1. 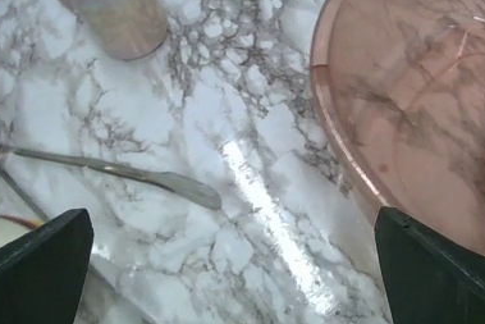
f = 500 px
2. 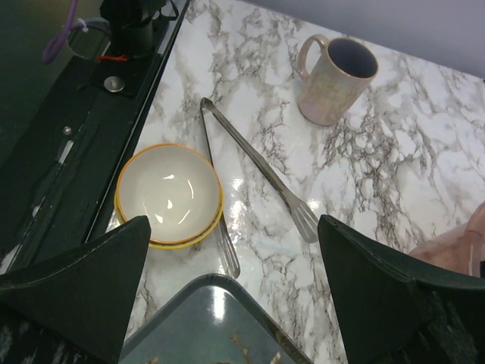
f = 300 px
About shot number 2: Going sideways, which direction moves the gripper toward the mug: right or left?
Right.

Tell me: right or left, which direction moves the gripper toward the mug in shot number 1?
Left.

